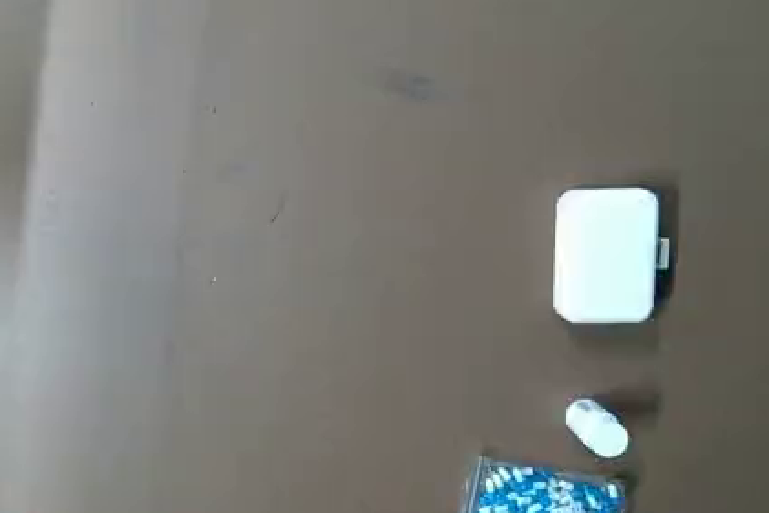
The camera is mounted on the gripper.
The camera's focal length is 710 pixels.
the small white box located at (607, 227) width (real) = 8 cm
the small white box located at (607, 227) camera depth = 56 cm
